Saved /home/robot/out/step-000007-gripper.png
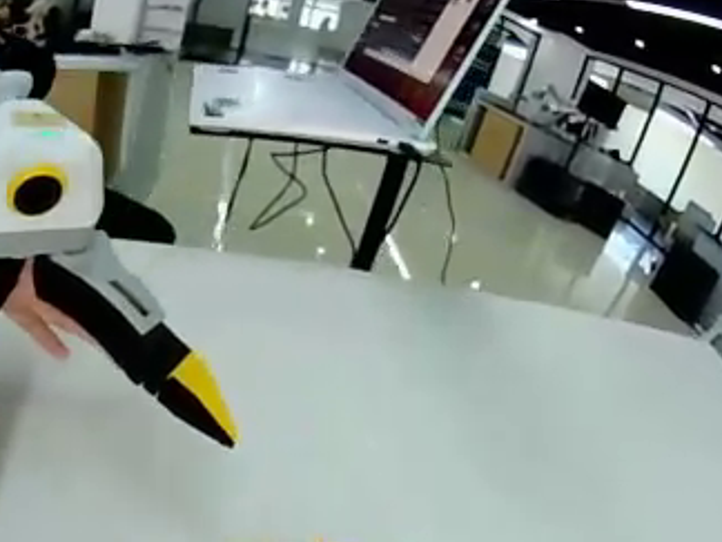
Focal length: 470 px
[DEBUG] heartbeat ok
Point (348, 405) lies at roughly thirty-five centimetres from the camera.
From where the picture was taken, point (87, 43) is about one hundred sixty-one centimetres away.
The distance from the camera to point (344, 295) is forty-eight centimetres.
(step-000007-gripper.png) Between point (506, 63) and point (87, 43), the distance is four hundred eighty centimetres.
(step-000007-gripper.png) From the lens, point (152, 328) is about twenty-one centimetres away.
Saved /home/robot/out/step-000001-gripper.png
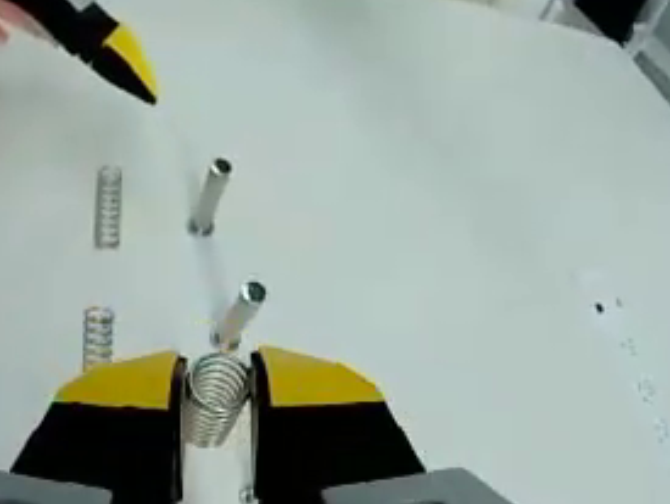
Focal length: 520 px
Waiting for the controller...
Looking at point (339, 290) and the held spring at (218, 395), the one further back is point (339, 290).
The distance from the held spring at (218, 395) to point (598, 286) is forty-two centimetres.
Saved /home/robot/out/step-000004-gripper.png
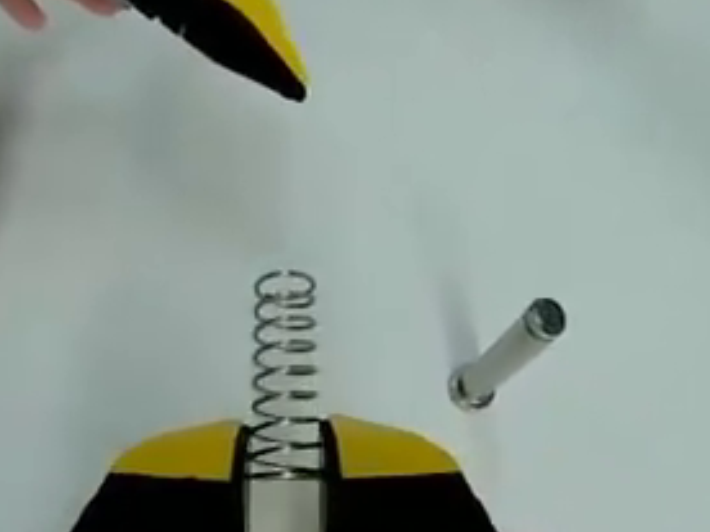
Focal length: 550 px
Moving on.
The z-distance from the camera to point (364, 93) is twenty-six centimetres.
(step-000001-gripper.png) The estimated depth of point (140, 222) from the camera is twenty-nine centimetres.
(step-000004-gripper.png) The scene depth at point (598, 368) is twenty centimetres.
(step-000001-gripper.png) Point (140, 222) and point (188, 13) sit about twenty-five centimetres from each other.
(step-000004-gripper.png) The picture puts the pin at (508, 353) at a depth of fifteen centimetres.
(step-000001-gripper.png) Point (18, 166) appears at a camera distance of twenty-eight centimetres.
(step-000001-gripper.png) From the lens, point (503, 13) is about seventy-five centimetres away.
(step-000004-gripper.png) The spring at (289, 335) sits nineteen centimetres from the camera.
